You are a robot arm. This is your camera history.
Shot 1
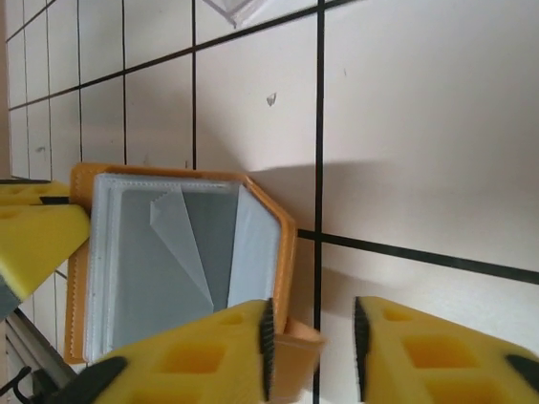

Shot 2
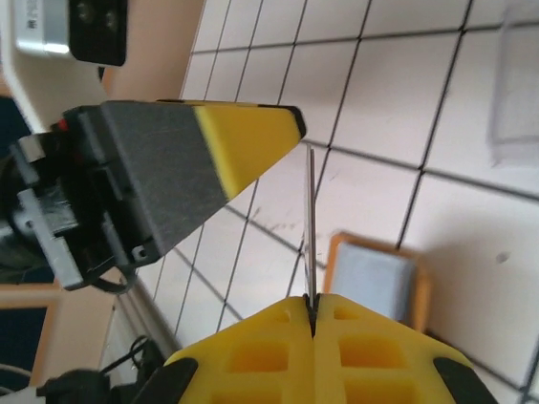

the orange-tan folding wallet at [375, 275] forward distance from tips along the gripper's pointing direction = 141 millimeters
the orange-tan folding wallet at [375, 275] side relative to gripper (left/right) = right
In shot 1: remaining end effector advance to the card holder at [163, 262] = 77 millimeters
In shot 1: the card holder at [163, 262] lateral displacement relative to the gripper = left: 71 millimeters
